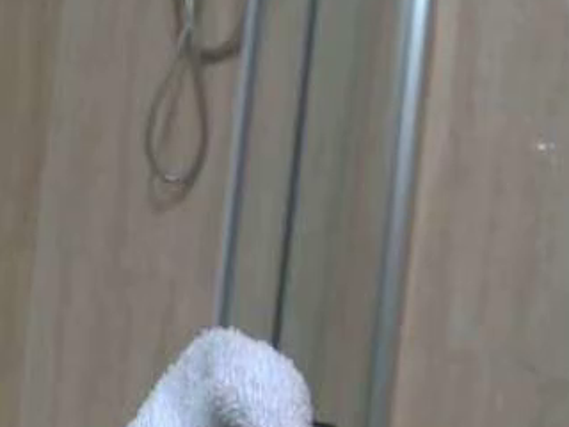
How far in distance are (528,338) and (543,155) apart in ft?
0.686

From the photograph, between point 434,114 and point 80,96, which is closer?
point 434,114

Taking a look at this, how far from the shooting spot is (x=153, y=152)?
1.194 metres

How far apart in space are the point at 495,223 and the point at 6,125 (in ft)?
3.256

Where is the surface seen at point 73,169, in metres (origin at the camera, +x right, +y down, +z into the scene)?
(-0.475, -0.073, 1.281)

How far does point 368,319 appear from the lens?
38.29 inches

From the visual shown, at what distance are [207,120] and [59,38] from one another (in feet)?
1.452

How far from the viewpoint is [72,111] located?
4.254 ft

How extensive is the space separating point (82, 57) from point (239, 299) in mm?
880

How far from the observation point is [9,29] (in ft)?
3.973

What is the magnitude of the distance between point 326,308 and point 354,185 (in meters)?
0.168

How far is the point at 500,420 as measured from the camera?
0.882 meters

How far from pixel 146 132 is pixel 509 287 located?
73.9 cm

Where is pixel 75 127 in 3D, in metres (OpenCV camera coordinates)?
(-0.473, -0.146, 1.288)

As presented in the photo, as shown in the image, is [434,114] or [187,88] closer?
[434,114]

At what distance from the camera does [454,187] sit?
0.942 metres

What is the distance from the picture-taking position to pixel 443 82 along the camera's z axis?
964mm

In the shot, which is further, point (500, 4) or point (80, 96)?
point (80, 96)

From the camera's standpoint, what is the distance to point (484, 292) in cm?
90.9

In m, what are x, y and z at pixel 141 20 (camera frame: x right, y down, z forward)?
(-0.308, -0.310, 1.240)

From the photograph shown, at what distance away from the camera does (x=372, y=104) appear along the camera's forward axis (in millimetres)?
1005
